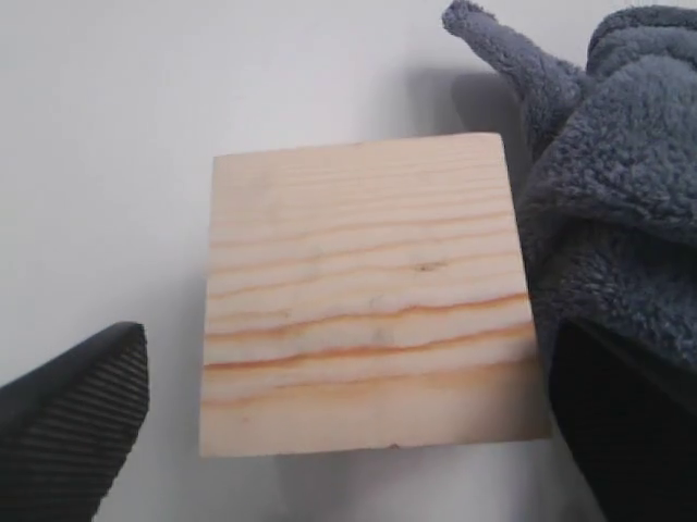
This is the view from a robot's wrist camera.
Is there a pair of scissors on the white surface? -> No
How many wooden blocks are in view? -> One
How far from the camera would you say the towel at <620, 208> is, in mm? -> around 146 millimeters
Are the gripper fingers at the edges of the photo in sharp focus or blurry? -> Somewhat blurry
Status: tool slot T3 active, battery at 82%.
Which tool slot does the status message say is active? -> T3
